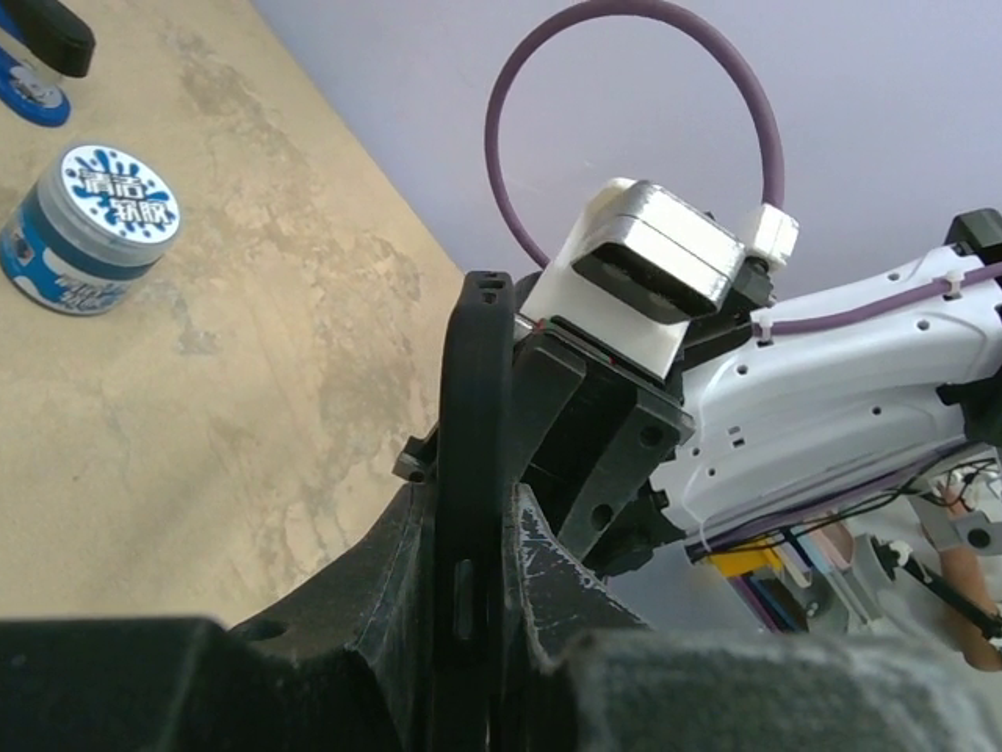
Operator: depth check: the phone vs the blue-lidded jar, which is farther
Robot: blue-lidded jar
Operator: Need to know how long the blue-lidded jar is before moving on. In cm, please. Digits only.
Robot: 9
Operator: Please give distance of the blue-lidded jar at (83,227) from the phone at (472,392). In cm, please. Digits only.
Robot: 29
